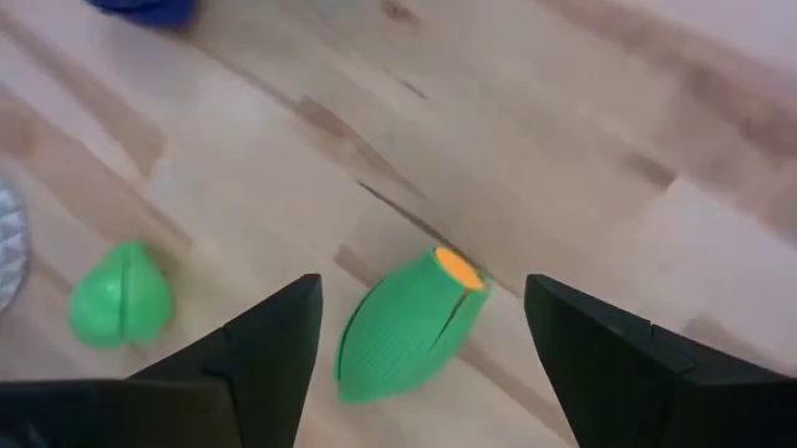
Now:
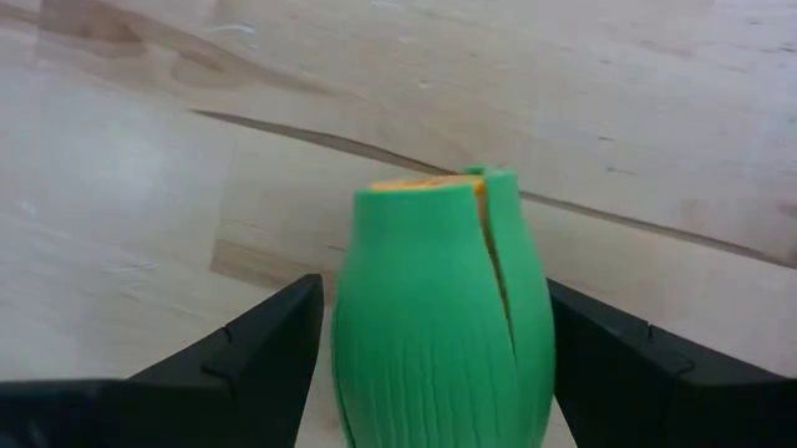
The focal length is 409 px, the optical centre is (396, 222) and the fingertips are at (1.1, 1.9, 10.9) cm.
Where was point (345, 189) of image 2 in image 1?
[416, 248]
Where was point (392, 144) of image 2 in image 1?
[449, 237]
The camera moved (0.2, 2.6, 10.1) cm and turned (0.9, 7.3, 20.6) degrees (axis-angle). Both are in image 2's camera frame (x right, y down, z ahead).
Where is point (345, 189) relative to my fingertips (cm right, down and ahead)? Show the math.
In image 1: (416, 248)
Lens distortion: small
Without the rotation = (416, 248) rotated by (-0.9, -7.3, -20.6) degrees = (374, 255)
Shift in y = 255 − 189 = 66 px
Pixels from centre = 255 − 222 = 33 px
Depth = (focal length × move down − pixels from centre × move ahead) / shift = (409 × 2.6 − 33 × 10.1) / 66 = (1063.4 − 333.3) / 66 = 730.1 / 66 = 11.1 cm
Right of the camera = (x − centre x) × depth / focal length = (345 − 396) × 11.1 / 409 = -1.4 cm
Down from the camera = (y − centre y) × depth / focal length = (189 − 222) × 11.1 / 409 = -0.9 cm
From the fingertips = (right, down, depth) − fingertips = (-1.4, -0.9, 11.1) − (1.1, 1.9, 10.9) = (-2.5, -2.8, 0.2) cm
Between the fingers? no
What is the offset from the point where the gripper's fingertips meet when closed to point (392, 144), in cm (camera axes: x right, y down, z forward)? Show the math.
In image 1: (449, 237)
Lens distortion: small
Without the rotation = (449, 237) rotated by (-0.9, -7.3, -20.6) degrees = (401, 233)
Shift in y = 233 − 144 = 89 px
Pixels from centre = 233 − 222 = 11 px
Depth = (focal length × move down − pixels from centre × move ahead) / shift = (409 × 2.6 − 11 × 10.1) / 89 = (1063.4 − 111.1) / 89 = 952.3 / 89 = 10.7 cm
Right of the camera = (x − centre x) × depth / focal length = (392 − 396) × 10.7 / 409 = -0.1 cm
Down from the camera = (y − centre y) × depth / focal length = (144 − 222) × 10.7 / 409 = -2.0 cm
From the fingertips = (right, down, depth) − fingertips = (-0.1, -2.0, 10.7) − (1.1, 1.9, 10.9) = (-1.2, -3.9, -0.2) cm
Between the fingers? no
